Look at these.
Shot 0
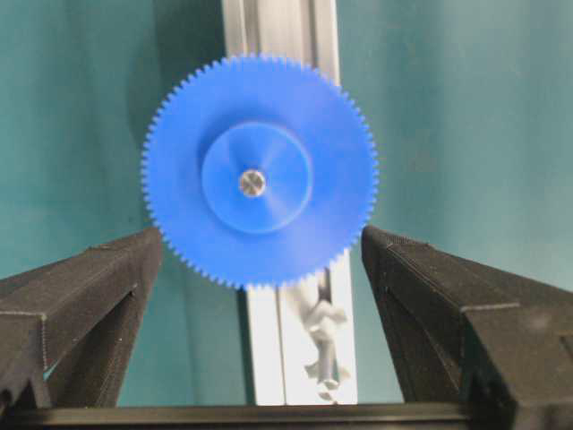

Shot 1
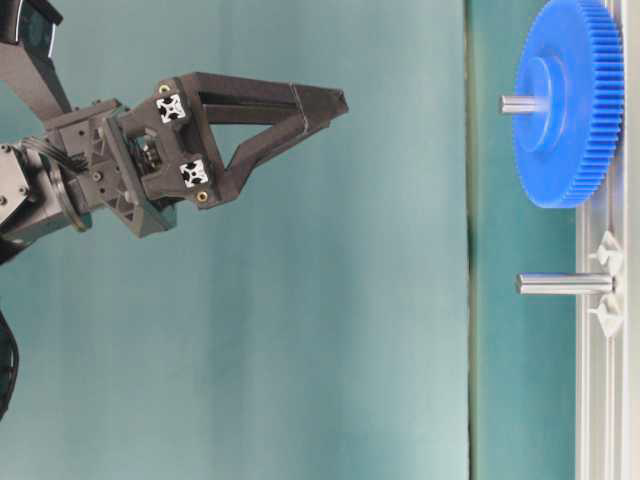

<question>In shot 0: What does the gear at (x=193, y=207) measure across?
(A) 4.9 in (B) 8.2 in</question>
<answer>A</answer>
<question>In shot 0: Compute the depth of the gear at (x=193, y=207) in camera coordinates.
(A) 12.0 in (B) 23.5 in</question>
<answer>A</answer>
